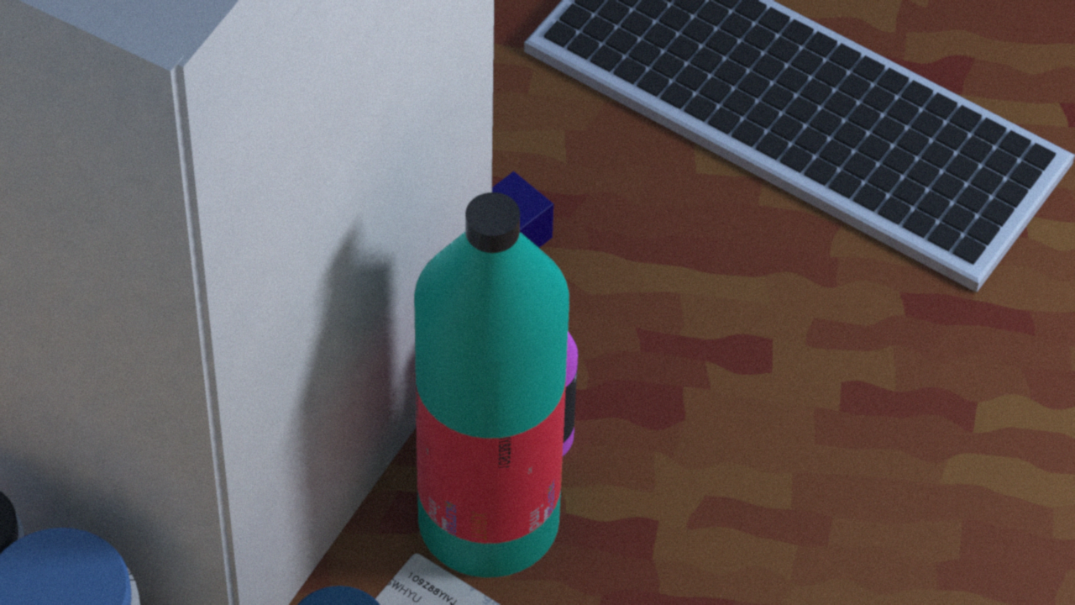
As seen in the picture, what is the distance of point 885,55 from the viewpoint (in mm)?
2304

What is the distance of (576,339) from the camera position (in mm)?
2159

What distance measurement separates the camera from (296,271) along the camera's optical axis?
5.932ft

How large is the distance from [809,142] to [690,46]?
0.113 meters

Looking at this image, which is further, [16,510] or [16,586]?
[16,510]

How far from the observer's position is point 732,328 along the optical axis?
7.106ft

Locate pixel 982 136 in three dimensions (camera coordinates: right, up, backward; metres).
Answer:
(0.299, 0.111, -2.242)

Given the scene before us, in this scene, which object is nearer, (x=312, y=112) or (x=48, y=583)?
(x=312, y=112)

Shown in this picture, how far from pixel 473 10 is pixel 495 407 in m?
0.225

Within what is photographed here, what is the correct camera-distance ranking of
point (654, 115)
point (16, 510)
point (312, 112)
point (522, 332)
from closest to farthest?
point (312, 112), point (522, 332), point (16, 510), point (654, 115)

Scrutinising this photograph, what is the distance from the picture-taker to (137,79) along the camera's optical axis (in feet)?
5.176

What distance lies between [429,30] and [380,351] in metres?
0.241

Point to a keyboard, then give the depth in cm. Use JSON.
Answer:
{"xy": [816, 120], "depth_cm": 224.7}

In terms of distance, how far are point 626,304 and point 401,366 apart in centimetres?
20.1

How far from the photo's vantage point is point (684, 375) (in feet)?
7.034

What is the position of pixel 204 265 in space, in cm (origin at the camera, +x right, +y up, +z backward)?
(-16.8, 1.9, -168.6)

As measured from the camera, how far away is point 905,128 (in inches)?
88.51

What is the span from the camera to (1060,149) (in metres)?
2.241
